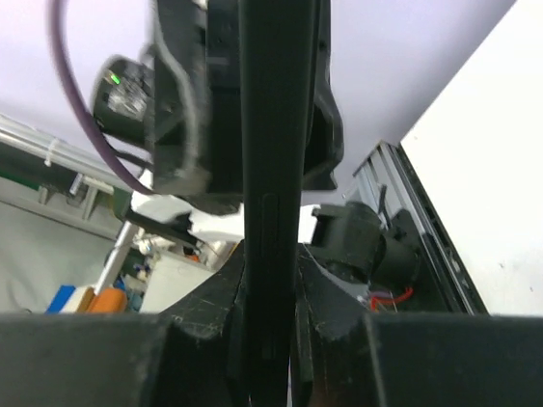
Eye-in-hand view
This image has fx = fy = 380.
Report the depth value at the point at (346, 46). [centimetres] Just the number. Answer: 61.3
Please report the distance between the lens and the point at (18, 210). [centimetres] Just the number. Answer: 275.7
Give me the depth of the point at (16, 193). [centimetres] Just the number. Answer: 272.1
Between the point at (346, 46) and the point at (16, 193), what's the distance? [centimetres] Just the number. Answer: 286.8
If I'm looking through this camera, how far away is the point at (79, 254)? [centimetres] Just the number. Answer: 284.9
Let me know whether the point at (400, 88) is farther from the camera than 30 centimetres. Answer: Yes
